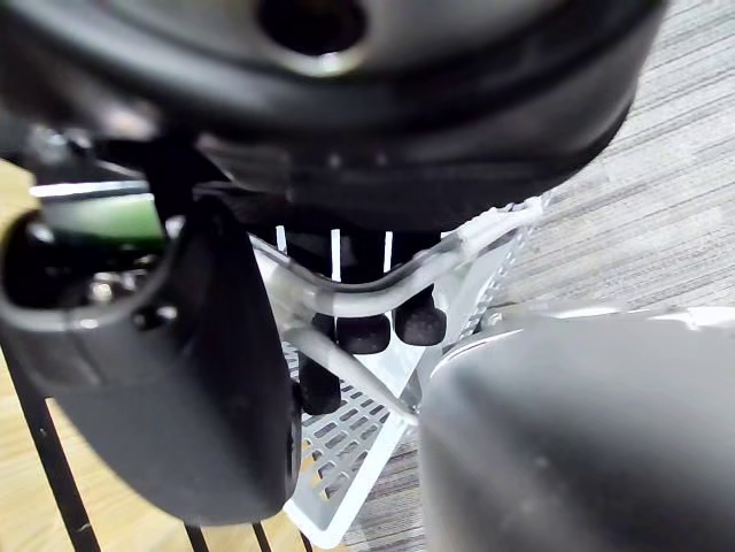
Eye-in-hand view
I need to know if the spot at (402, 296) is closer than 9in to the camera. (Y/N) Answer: Y
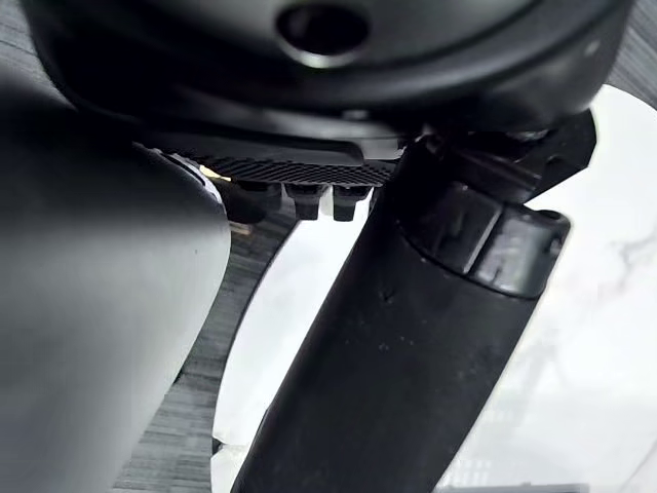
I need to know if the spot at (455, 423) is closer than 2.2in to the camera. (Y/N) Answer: N
